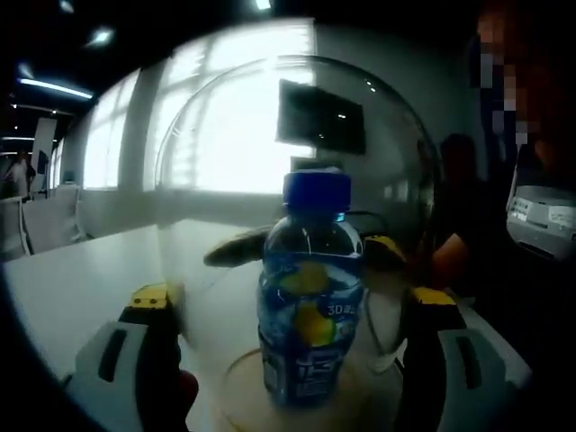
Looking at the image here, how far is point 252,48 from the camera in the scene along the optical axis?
4.594 ft

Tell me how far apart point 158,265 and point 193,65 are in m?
2.233

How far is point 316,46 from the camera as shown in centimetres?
128.7

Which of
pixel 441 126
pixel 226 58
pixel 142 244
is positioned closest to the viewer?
pixel 142 244

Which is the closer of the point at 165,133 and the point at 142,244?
the point at 142,244

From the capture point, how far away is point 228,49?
1439 millimetres

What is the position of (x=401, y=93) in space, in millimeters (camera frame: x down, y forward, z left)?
(-918, 1136, -879)

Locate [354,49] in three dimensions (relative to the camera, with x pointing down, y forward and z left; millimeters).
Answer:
(-1416, 1202, -555)

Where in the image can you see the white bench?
[82,279]

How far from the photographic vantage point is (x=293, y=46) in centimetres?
133.3

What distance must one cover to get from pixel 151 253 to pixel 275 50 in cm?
190.3

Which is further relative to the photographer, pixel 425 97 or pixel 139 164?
pixel 139 164

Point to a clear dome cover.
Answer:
(297, 180)

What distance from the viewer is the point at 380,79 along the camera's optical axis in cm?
117.0

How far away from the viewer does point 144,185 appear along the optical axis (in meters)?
1.652

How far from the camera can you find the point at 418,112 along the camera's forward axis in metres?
1.113

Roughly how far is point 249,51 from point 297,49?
49.5 centimetres

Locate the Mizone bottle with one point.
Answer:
(310, 306)

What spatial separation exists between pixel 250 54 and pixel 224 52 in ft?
1.157

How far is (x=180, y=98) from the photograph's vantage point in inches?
60.68
